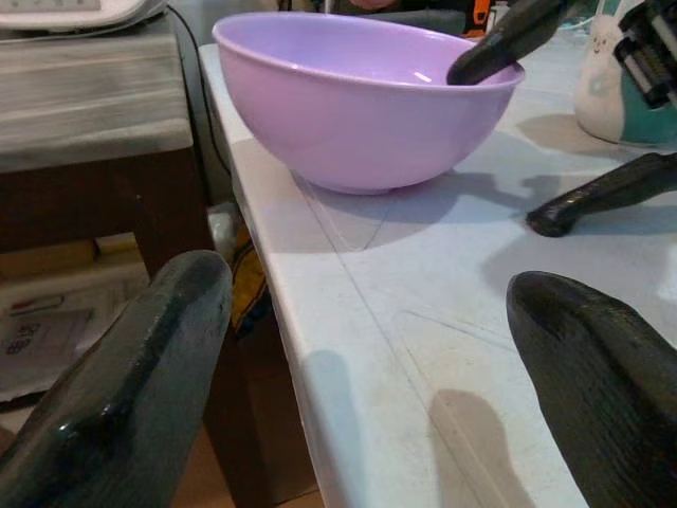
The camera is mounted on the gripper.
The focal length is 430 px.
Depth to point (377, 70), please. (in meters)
0.264 m
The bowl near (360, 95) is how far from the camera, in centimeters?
15.3 cm
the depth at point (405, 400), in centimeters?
12.2 cm
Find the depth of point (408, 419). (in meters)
0.117 m
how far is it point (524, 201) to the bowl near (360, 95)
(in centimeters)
10.7 cm
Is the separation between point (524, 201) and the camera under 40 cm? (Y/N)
Y
